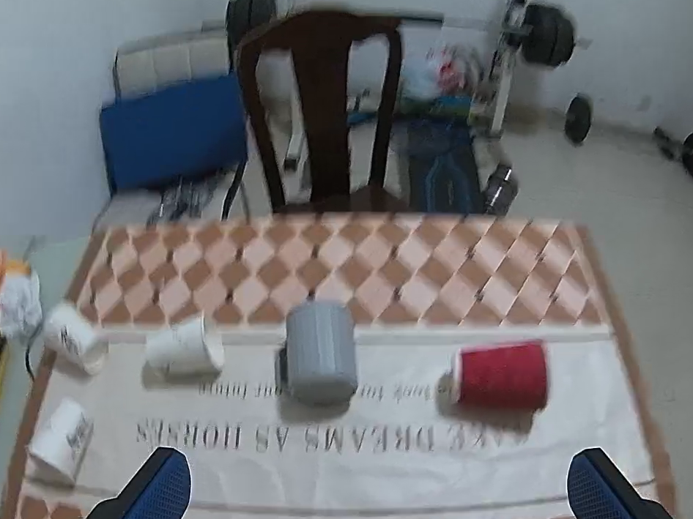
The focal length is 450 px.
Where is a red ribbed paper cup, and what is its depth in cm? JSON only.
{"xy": [494, 378], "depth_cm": 49.8}
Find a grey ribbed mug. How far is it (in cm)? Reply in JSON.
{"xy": [319, 329], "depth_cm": 51.0}
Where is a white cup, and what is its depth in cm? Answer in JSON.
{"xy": [184, 348], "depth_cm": 51.1}
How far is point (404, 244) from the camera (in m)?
0.70
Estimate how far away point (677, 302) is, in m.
1.61
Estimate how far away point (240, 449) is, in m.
0.50
